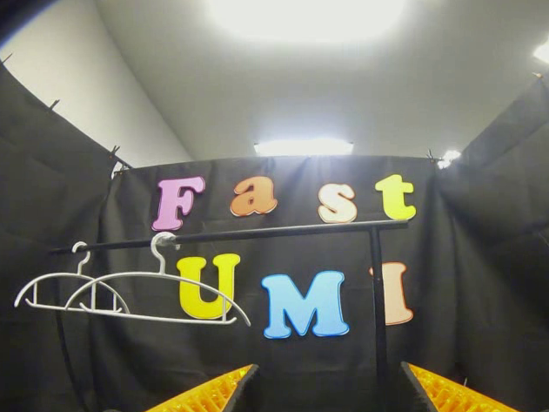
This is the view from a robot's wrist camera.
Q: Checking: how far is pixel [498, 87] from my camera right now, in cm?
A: 190.1
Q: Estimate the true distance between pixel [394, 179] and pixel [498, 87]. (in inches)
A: 81.6
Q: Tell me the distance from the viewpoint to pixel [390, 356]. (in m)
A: 0.916
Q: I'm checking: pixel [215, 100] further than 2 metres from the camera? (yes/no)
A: yes
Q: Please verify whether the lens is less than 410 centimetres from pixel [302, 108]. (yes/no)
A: yes
